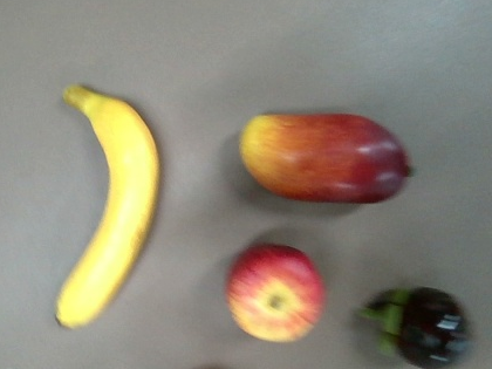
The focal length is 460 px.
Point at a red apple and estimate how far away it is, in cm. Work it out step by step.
Location: (274, 284)
Opposite edges: (226, 292), (323, 292)
Span in the image = 323 - 226 = 97 px
Real span ≈ 6.9 cm
Distance from the camera = focal length × real span / span in the image = 460 × 6.9 / 97 = 32.7 cm
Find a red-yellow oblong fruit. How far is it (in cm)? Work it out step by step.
Location: (312, 157)
Opposite edges: (241, 158), (407, 158)
Span in the image = 407 - 241 = 166 px
Real span ≈ 11.5 cm
Distance from the camera = focal length × real span / span in the image = 460 × 11.5 / 166 = 31.9 cm
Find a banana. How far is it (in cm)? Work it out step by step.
Location: (103, 266)
Opposite edges: (105, 306), (112, 98)
Span in the image = √((112 - 105)² + (306 - 98)²) = 208 px
Real span ≈ 16.1 cm
Distance from the camera = focal length × real span / span in the image = 460 × 16.1 / 208 = 35.6 cm
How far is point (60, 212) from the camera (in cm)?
37.7
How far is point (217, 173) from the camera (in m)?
0.367
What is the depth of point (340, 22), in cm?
34.6
